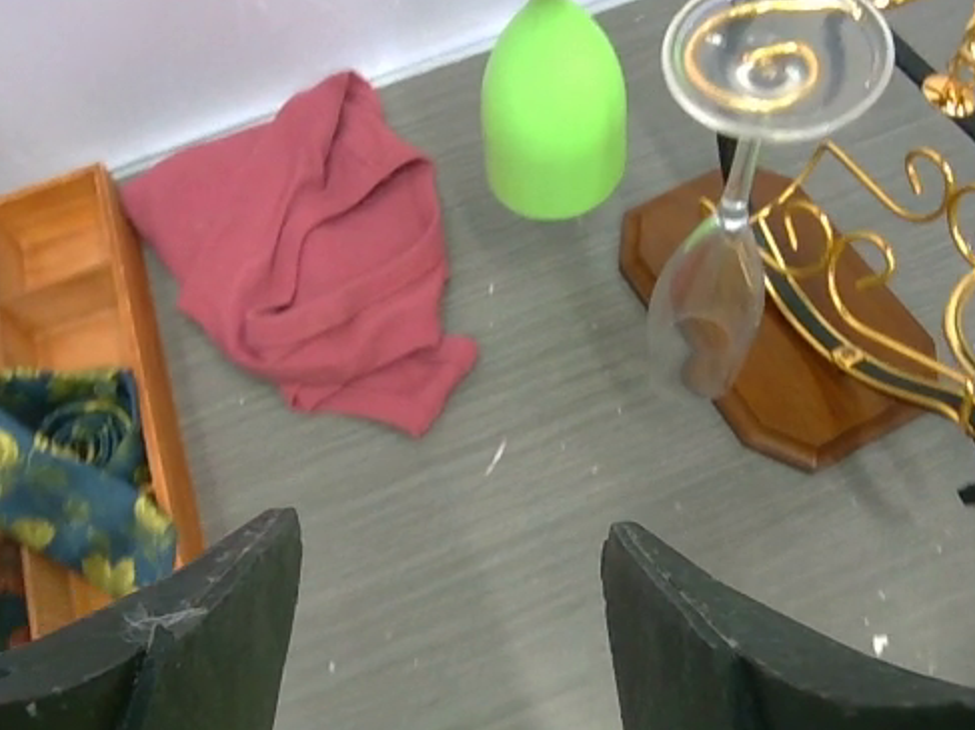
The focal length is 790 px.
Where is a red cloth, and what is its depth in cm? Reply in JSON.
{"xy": [293, 225], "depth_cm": 53.8}
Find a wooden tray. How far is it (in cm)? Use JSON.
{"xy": [71, 305], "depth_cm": 54.0}
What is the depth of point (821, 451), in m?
0.46
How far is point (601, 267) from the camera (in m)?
0.54
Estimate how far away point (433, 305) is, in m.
0.52
